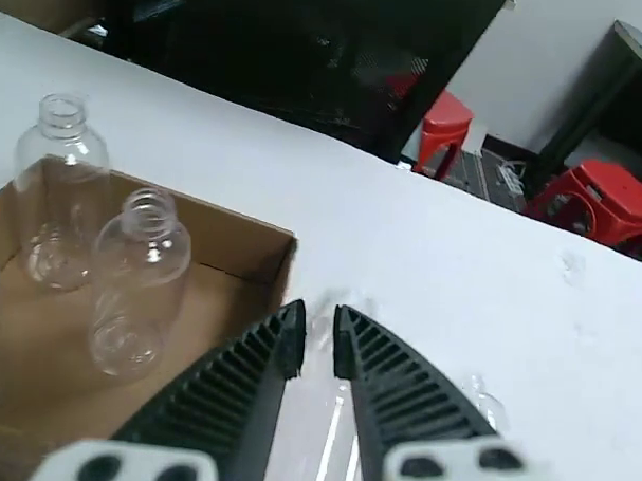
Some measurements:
deeper of the spot at (231, 389) and the spot at (94, 87)	the spot at (94, 87)
camera depth of the spot at (13, 214)	32.4 cm
the spot at (377, 337) vs the spot at (184, 355) closest	the spot at (377, 337)
the spot at (377, 195) vs the spot at (575, 199) nearer	the spot at (377, 195)
